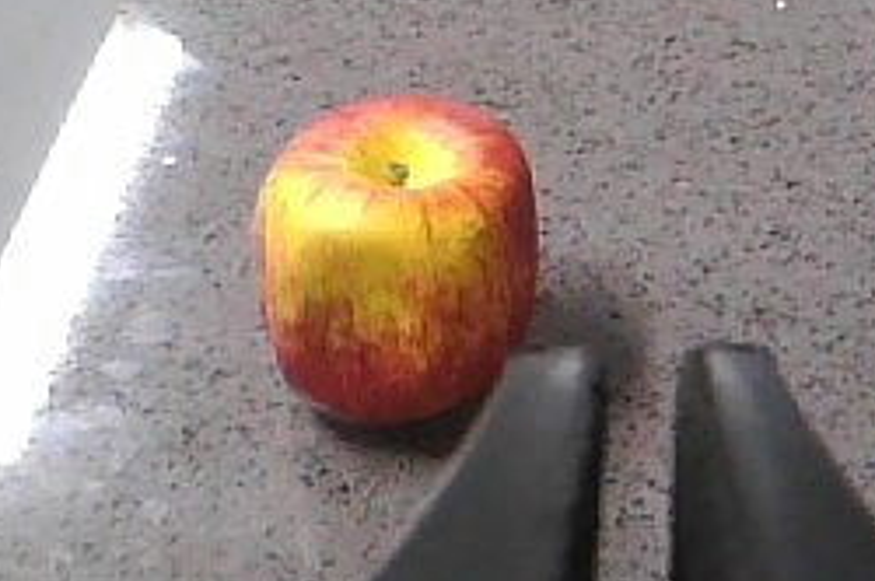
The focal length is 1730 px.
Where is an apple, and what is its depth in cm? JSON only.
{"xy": [393, 208], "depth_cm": 38.9}
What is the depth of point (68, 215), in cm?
48.3
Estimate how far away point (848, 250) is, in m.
0.48
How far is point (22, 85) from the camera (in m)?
1.90
